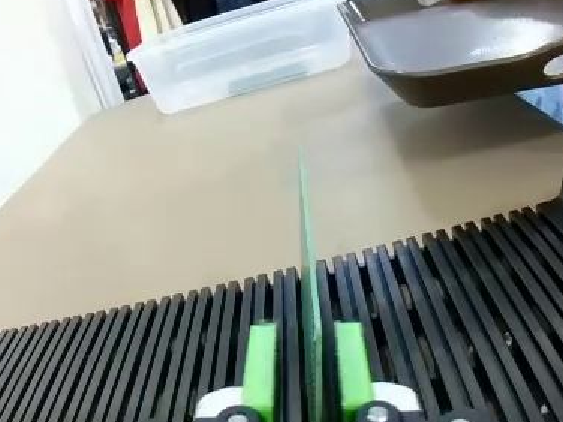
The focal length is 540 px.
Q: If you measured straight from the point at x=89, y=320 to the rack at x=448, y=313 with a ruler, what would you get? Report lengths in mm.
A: 191 millimetres
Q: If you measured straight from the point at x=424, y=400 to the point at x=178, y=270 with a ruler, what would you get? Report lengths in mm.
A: 211 millimetres
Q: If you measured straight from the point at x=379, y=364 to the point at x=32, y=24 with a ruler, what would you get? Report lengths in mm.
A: 1945 millimetres
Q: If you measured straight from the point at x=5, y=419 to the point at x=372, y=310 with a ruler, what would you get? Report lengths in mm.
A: 182 millimetres
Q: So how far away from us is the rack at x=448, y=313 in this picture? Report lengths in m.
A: 0.224 metres
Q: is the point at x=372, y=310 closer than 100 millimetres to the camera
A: no
